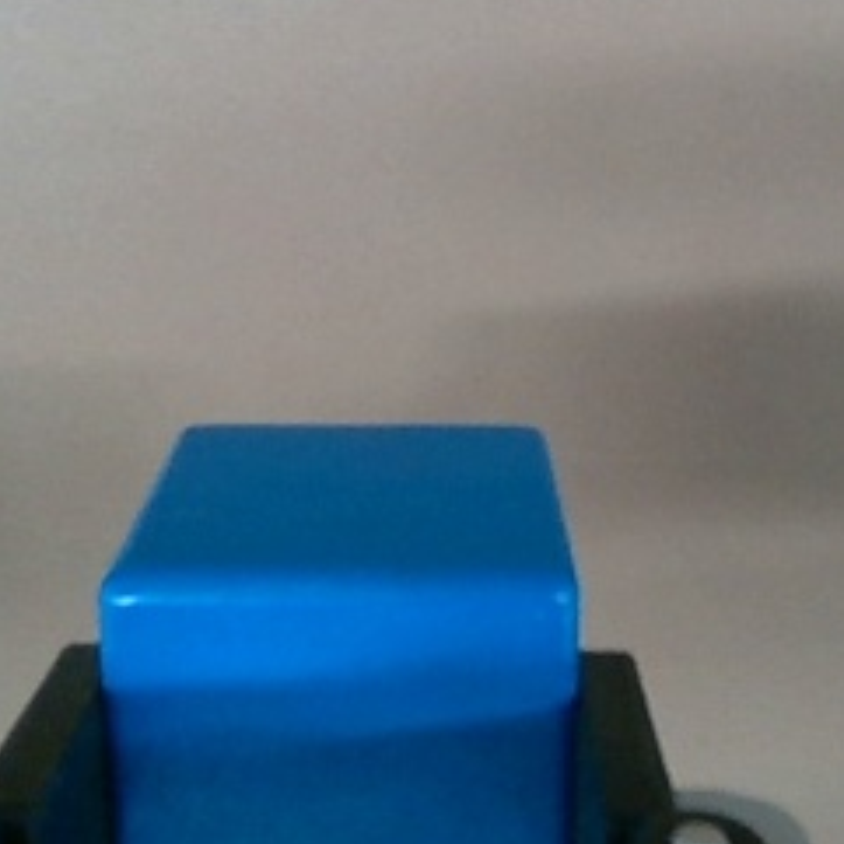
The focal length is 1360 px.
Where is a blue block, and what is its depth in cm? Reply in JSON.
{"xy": [341, 604], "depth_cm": 14.3}
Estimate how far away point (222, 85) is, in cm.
32.1
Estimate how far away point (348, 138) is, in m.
0.324
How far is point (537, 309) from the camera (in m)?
0.332
